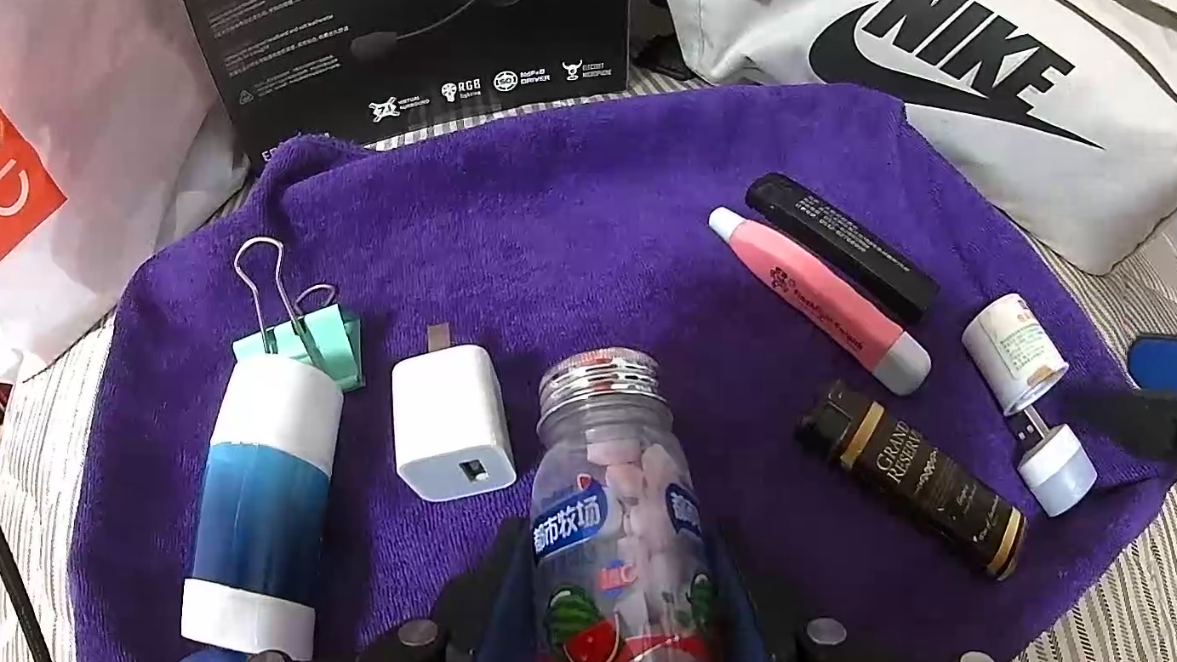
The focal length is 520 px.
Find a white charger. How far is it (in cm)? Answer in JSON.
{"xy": [450, 426], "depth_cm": 11.3}
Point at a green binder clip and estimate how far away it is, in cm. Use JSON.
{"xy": [322, 342], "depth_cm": 13.9}
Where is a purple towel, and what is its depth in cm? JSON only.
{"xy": [586, 219], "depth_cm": 18.3}
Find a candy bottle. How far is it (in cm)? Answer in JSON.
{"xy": [623, 543], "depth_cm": 9.1}
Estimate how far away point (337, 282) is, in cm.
16.9
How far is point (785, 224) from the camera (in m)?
0.180
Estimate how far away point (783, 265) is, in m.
0.157
